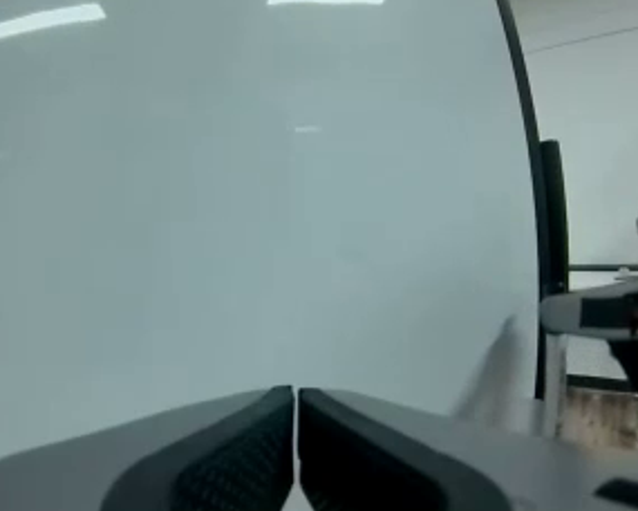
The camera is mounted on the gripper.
1. Range to the spot at pixel (x=289, y=79) in metres? Digits only.
0.167
2. How much distance separates the camera from the spot at pixel (x=592, y=312) in metres? Digits only.
0.191
3. Please tell me the depth of the spot at pixel (x=462, y=386) as seen from the camera. In metres, please. Digits only.
0.243
